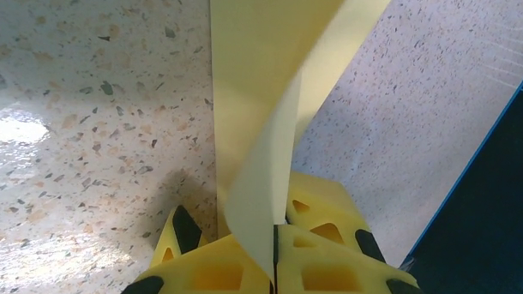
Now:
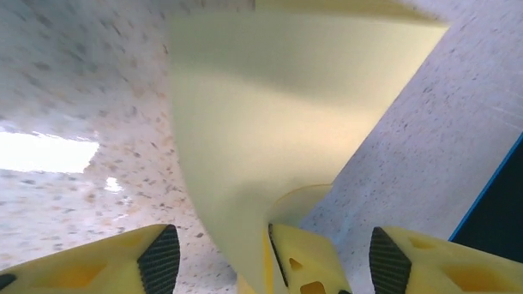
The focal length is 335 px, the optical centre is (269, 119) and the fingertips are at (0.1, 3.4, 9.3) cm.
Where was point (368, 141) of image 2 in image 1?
[351, 106]
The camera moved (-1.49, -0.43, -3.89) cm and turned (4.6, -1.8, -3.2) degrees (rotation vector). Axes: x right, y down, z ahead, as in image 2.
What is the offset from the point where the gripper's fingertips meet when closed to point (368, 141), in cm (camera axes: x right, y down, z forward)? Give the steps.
Same point in image 1: (351, 106)
Lens distortion: small
With the camera's turn undone = (351, 106) rotated by (-4.6, 1.8, 3.2) degrees = (362, 138)
Parallax in x = 362 - 368 = -6 px, too small to triangulate
Depth ≈ 24.5 cm
Right of the camera = (x - centre x) · depth / focal length = (368 - 269) · 24.5 / 335 = 7.2 cm
Down from the camera = (y - centre y) · depth / focal length = (141 - 119) · 24.5 / 335 = 1.6 cm
From the fingertips = (right, down, depth) - fingertips = (7.2, 1.6, 24.5) - (0.1, 3.4, 9.3) = (7.1, -1.8, 15.2) cm
Is that point where the fingertips would close? no
